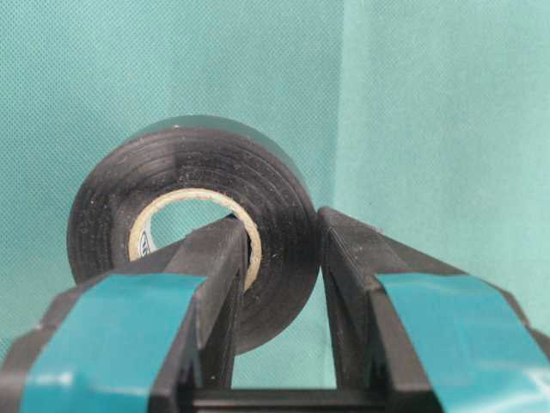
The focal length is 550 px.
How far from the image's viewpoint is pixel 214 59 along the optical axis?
22.7 centimetres

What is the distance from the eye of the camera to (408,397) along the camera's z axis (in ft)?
0.221

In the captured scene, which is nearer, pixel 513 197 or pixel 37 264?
pixel 37 264

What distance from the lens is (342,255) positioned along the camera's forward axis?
0.116m

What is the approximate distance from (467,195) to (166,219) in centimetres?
13.3

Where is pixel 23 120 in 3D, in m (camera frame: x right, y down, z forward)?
(-0.097, -0.033, 0.219)

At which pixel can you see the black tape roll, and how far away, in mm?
(173, 171), 135 mm

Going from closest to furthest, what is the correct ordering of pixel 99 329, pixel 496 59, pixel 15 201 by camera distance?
pixel 99 329 → pixel 15 201 → pixel 496 59

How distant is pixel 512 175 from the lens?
245mm

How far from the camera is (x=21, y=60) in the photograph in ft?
0.713

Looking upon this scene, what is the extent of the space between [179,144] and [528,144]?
17.9 centimetres

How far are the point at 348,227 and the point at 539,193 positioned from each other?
0.151 metres

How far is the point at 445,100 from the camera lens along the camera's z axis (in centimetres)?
24.0

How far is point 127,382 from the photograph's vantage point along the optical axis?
6.9 centimetres

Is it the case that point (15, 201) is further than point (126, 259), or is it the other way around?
point (15, 201)

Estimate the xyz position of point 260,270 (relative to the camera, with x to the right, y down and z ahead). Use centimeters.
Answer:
(-0.1, 1.8, 14.4)

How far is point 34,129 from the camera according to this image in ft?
0.719

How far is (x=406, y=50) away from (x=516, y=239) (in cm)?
9.8
